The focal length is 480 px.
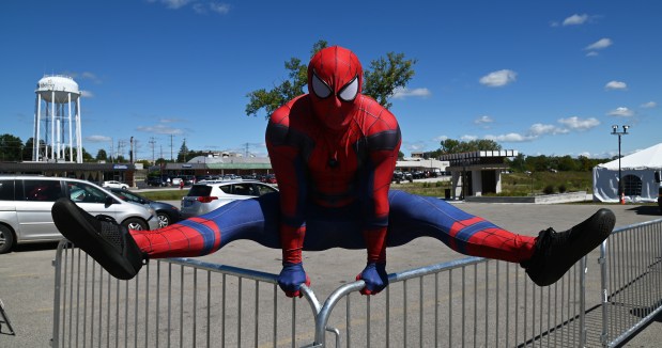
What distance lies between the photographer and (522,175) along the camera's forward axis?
197ft

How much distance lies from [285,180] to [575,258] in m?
1.26

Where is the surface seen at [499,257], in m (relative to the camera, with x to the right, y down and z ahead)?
(0.75, 0.37, 2.11)

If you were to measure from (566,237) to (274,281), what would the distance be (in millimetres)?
1264

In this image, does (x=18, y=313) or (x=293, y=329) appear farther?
(x=18, y=313)

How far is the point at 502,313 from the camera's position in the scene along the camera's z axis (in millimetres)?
5113

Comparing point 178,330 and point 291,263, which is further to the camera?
point 178,330

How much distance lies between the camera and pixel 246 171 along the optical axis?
77.6 metres

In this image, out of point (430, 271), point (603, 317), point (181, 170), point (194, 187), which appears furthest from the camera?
point (181, 170)

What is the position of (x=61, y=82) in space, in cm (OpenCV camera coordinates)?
(-2916, -989, 5144)

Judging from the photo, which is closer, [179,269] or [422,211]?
[422,211]

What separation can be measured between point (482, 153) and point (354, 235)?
2401 centimetres

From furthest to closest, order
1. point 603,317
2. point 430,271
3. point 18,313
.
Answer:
point 18,313
point 603,317
point 430,271

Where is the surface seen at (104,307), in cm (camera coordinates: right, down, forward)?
(-252, 149, 529)

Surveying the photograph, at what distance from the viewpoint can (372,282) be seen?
7.03ft

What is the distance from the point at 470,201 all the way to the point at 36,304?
74.5ft

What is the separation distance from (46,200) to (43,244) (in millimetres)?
1406

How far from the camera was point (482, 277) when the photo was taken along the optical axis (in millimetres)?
6703

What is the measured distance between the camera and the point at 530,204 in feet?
74.9

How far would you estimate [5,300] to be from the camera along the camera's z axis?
5672 mm

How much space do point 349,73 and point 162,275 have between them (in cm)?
599

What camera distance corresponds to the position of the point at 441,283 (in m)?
6.35

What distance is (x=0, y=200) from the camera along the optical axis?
28.8 ft
